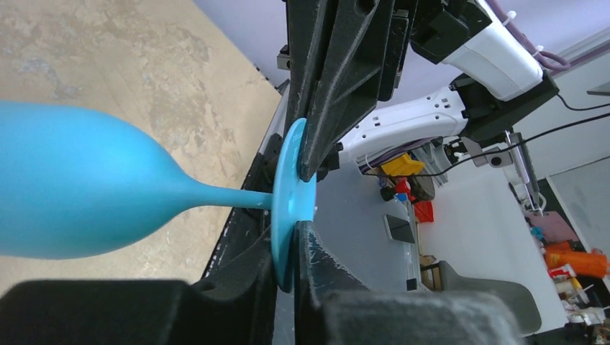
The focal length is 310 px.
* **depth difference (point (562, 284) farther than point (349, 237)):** 1361 millimeters.
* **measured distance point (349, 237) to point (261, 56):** 450 millimeters.
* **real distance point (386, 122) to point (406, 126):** 28 millimeters.
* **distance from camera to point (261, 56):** 703 millimeters.
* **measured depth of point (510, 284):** 2118 millimeters.
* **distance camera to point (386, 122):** 454 millimeters.
